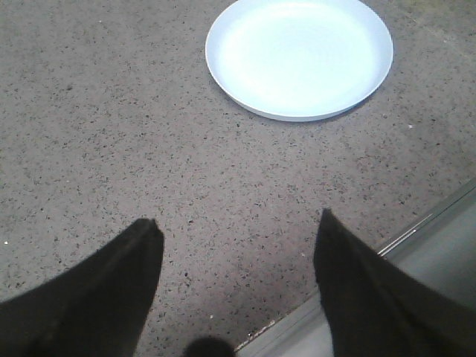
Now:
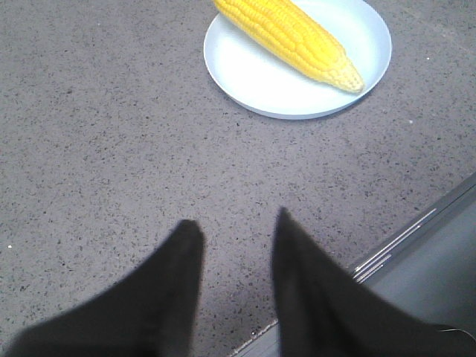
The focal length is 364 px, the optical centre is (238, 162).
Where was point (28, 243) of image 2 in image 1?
[25, 240]
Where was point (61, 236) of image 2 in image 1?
[58, 233]
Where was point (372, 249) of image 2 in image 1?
hidden
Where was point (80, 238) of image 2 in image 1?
[77, 235]
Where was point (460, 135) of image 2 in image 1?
[459, 141]
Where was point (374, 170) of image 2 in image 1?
[373, 174]
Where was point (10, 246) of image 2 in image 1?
[6, 242]
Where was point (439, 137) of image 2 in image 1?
[438, 143]
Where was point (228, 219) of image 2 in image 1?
[227, 219]
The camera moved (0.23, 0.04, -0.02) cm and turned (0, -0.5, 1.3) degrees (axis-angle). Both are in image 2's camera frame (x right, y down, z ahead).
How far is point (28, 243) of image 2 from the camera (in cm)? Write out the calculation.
Match in image 1: (25, 240)
Lens distortion: small
Without the rotation = (25, 240) rotated by (0, 0.5, -1.3) degrees = (31, 244)
Shift in x = 31 - 28 = 3 px, too small to triangulate
Depth ≈ 29.8 cm
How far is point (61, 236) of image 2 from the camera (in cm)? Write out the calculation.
Match in image 1: (58, 233)
Lens distortion: small
Without the rotation = (58, 233) rotated by (0, 0.5, -1.3) degrees = (64, 237)
Shift in x = 64 - 61 = 3 px, too small to triangulate
Depth ≈ 29.9 cm
